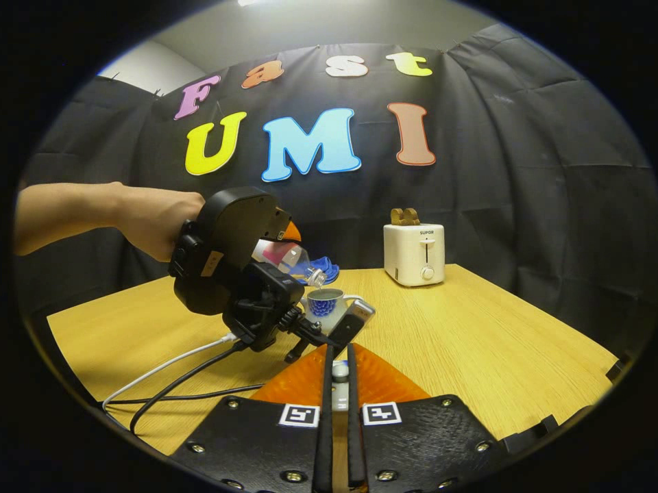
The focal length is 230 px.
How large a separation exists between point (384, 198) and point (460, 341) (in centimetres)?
57.4

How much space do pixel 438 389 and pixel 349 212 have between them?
2.096ft

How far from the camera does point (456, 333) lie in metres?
0.267

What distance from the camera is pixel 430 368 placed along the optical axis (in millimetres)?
200

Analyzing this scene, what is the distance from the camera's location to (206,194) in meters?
0.750

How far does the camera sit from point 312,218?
0.736 meters

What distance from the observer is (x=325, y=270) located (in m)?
0.665

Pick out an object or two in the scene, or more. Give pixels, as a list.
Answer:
- lid [340, 372]

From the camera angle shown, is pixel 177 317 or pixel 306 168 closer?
pixel 177 317

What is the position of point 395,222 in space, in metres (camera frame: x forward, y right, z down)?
(0.608, 0.192, -0.080)

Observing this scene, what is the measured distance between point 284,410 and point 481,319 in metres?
0.367

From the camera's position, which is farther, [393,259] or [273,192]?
[273,192]

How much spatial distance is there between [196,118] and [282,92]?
16.97 inches

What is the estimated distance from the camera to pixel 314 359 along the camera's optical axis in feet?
0.383

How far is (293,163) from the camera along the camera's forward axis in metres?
0.717

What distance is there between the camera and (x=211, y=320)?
0.369m

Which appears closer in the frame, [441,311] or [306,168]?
[441,311]

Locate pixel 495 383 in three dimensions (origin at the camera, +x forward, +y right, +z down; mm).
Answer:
(137, 178, 167)
